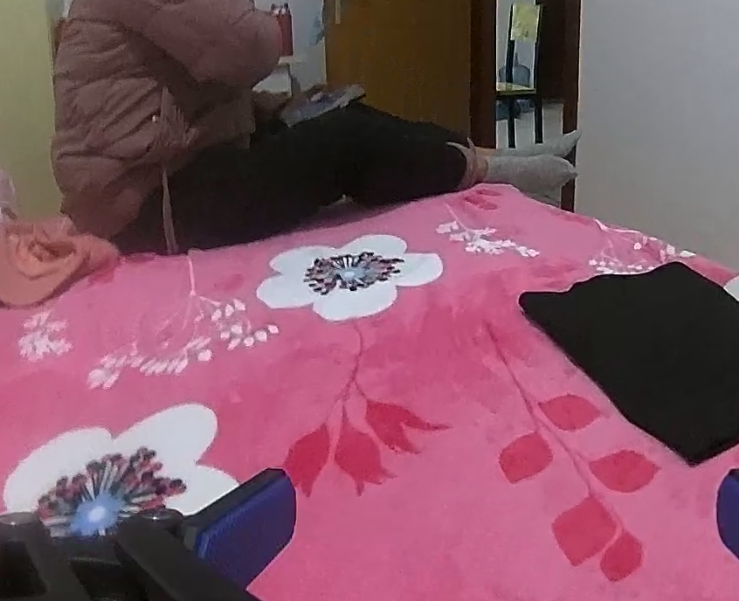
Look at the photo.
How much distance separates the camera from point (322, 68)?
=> 2.189 meters
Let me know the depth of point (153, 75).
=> 0.902 meters
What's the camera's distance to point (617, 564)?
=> 0.359 meters
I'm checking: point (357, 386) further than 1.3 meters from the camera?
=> no
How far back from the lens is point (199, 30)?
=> 0.857 meters
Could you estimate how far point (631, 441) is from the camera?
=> 0.469 meters
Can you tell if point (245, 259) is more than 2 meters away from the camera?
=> no
